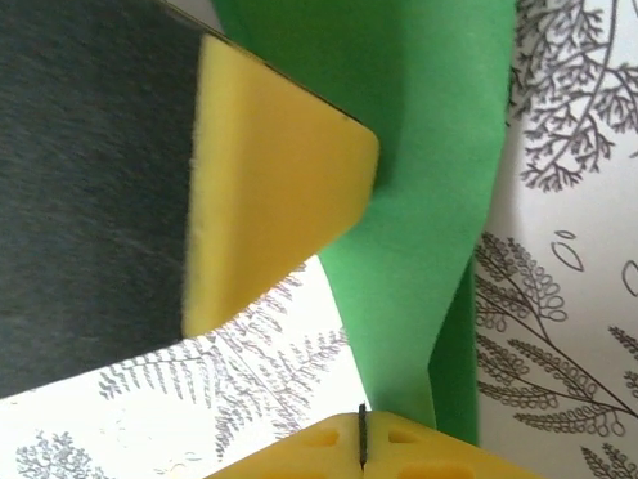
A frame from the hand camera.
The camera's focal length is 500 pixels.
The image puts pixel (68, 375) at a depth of 6.0 centimeters.
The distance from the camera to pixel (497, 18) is 7.6 centimeters.
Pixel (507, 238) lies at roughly 8.4 centimeters from the camera.
